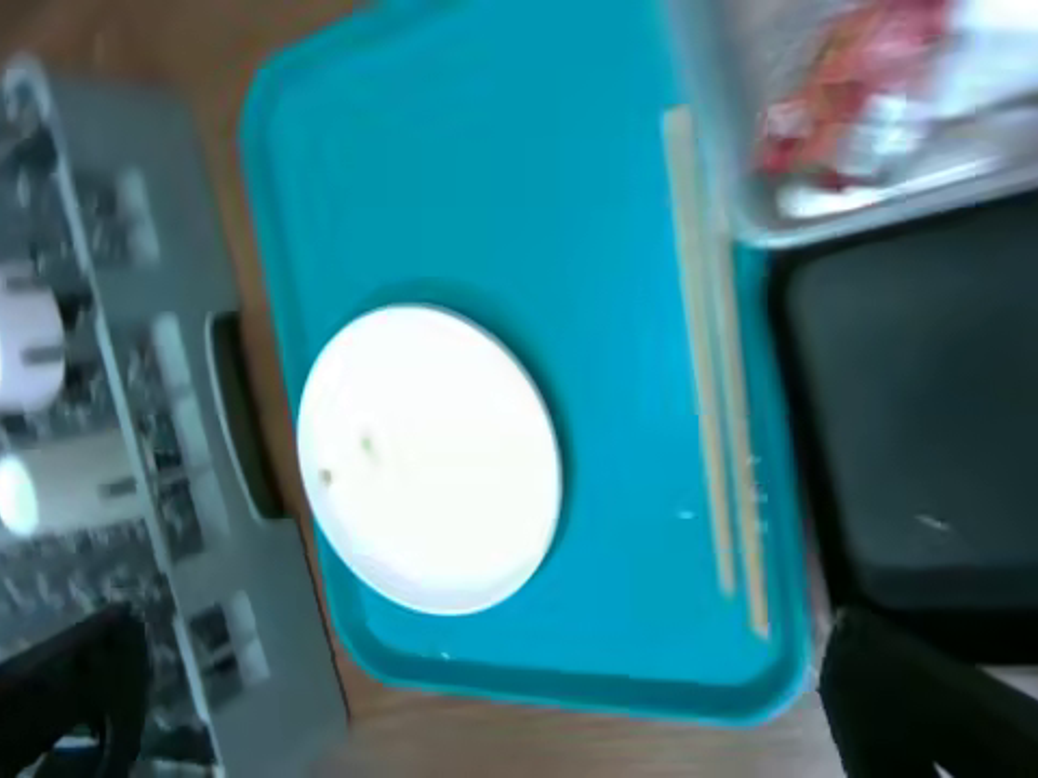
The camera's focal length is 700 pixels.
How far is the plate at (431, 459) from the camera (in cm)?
43.3
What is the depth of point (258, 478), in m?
0.49
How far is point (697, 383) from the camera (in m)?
0.35
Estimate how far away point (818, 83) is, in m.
0.31
